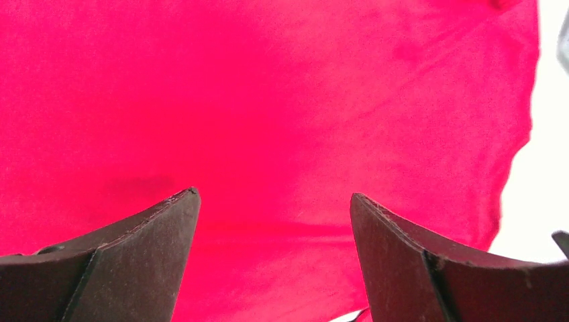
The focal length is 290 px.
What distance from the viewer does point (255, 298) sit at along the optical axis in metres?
0.262

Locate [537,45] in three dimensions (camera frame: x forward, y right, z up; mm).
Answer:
(432, 384, 179)

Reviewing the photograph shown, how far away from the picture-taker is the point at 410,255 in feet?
0.257

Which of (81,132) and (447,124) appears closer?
(81,132)

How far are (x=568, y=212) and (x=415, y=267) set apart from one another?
877 millimetres

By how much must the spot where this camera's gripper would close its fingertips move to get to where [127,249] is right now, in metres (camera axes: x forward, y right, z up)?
(-0.066, -0.040, -0.008)

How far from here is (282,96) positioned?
0.232 metres

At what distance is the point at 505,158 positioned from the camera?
46.0 centimetres

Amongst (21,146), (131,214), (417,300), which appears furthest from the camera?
(131,214)

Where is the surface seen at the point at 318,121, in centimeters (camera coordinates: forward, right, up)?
(25.6, 3.1, 3.8)

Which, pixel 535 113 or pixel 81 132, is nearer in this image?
pixel 81 132

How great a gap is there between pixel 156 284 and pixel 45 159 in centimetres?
11.8

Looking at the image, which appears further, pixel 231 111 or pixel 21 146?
pixel 231 111

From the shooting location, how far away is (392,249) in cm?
9.1

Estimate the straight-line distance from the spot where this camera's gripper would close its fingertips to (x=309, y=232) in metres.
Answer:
0.140

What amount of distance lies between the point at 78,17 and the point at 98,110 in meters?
0.051

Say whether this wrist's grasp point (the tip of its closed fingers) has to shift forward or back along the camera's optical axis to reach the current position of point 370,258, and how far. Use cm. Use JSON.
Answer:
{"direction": "back", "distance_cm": 3.4}

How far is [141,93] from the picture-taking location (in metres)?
0.181

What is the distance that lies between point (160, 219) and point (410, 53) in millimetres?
294

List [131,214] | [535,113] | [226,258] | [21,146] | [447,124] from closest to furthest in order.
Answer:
[21,146]
[131,214]
[226,258]
[447,124]
[535,113]

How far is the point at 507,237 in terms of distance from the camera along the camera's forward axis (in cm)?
53.2

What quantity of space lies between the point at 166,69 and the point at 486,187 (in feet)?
1.573

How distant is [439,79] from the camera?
0.330 m

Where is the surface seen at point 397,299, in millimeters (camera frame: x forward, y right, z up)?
(88, 35, -41)

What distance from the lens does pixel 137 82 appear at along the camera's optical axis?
0.178m

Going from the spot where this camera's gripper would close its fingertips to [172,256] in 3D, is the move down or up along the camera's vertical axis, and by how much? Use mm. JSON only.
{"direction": "down", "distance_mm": 20}

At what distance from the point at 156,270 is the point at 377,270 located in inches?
3.13
